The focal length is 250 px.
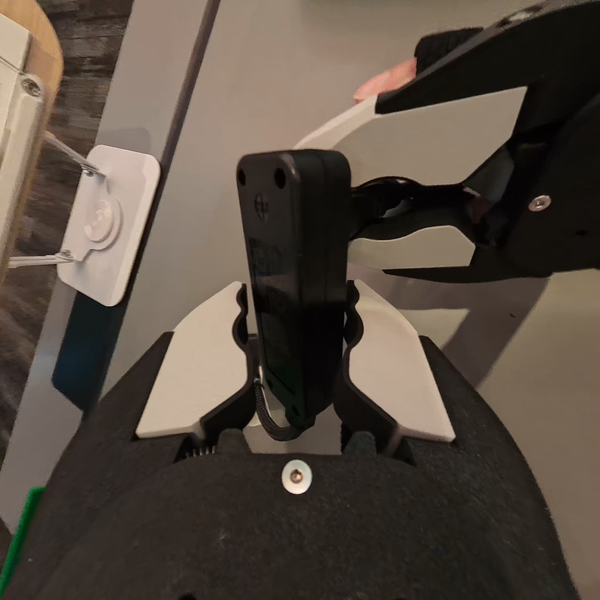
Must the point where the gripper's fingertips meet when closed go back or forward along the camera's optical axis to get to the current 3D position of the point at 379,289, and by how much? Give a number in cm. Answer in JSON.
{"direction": "forward", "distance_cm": 9.8}

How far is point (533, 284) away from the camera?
0.201 m

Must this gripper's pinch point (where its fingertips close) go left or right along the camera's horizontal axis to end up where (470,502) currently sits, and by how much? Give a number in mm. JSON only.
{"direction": "right", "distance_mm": 34}

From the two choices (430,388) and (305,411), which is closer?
(430,388)

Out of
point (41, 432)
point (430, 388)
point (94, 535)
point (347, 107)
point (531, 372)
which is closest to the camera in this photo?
point (94, 535)

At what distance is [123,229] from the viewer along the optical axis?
1.204 feet

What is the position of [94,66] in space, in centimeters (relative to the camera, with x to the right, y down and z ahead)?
(-130.9, -149.0, 160.6)

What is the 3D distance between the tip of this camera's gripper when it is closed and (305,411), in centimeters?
6.6

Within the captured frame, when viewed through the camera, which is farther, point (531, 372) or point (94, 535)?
point (531, 372)

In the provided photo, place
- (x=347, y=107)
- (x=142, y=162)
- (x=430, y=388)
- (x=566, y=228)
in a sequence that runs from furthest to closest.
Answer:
1. (x=142, y=162)
2. (x=347, y=107)
3. (x=566, y=228)
4. (x=430, y=388)

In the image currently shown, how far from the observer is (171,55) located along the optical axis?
14.02 inches

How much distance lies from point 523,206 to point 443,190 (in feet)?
0.109

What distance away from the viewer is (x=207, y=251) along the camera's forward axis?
1.039ft

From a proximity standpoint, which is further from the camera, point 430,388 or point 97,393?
point 97,393

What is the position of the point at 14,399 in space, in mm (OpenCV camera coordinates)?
(-2007, 703, 1772)

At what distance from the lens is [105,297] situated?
1.223ft

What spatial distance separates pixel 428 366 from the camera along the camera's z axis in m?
0.079

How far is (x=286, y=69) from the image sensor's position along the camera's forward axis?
11.42 inches

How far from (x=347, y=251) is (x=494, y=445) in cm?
7.0

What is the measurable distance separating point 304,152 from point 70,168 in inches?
92.31

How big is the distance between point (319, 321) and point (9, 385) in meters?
2.757

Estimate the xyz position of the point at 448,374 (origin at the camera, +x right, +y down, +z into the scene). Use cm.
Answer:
(4.5, 2.2, 7.6)

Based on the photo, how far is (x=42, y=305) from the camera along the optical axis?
1.705 m

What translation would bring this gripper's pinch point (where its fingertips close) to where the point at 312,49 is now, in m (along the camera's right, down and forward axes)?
(0.014, -0.270, 0.136)

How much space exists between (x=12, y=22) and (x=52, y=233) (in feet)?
6.827

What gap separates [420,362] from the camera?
3.16 inches

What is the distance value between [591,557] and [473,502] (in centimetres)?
26.0
